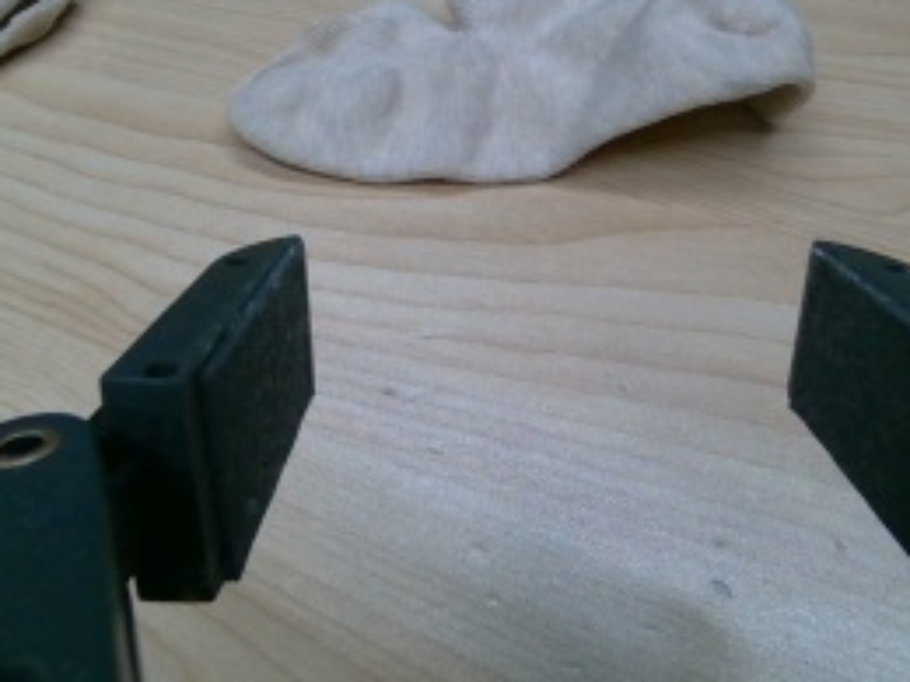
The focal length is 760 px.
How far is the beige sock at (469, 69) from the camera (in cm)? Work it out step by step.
Real size ~ 14.4 cm
Opposite edges: (264, 69), (810, 69)
Size in the image = 810 - 264 = 546 px
Distance = focal length * real size / size in the image = 760 * 14.4 / 546 = 20.0 cm
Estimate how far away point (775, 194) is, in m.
0.188
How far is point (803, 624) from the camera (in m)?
0.121
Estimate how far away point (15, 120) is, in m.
0.227
